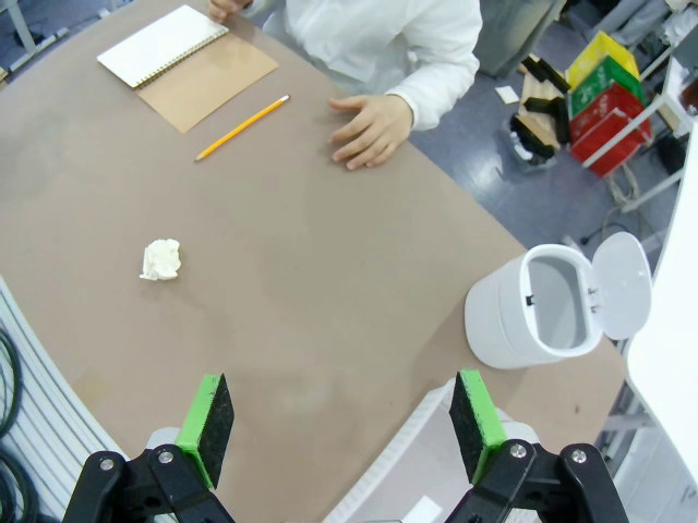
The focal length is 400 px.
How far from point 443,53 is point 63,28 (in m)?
2.223

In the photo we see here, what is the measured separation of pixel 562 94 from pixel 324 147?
2.217m

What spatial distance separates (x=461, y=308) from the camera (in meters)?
0.528

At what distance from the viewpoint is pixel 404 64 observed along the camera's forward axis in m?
0.674

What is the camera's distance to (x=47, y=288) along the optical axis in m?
0.422

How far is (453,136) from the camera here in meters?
1.759

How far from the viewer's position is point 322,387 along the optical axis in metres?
0.462

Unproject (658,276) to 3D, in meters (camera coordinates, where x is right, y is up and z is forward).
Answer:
(0.646, -0.006, 0.656)

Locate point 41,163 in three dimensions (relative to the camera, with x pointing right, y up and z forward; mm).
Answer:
(-478, 170, 467)

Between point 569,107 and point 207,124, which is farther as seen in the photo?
point 569,107

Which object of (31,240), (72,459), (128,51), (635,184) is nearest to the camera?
(31,240)

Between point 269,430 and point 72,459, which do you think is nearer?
point 269,430

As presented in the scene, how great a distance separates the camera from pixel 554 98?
192.7 centimetres

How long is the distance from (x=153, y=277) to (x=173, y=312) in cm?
5.2

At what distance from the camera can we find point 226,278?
1.568 feet

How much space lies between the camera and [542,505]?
0.083 m

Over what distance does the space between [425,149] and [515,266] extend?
1.396 meters

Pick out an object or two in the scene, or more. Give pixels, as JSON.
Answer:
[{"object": "white bin", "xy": [540, 311]}]
